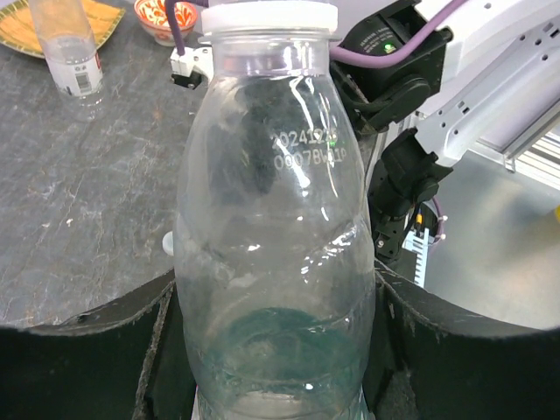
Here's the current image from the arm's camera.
pixel 213,137 depth - 80 millimeters.
camera range to pixel 410,83 - 267 millimeters.
distance between pixel 155,75 and pixel 494,120 - 554 millimeters.
farther one between pixel 494,120 and pixel 155,75 - Pixel 155,75.
